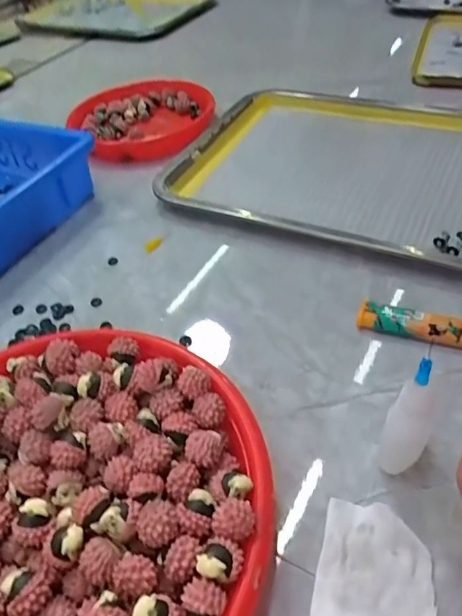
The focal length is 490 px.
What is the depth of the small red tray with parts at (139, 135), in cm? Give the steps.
Edge pixels: (65, 126), (213, 96)
True size ≈ 18.0 cm
Size in the image = √((213 - 65)² + (126 - 96)²) = 151 px
Depth = focal length × true size / size in the image = 490 × 18.0 / 151 = 58.4 cm
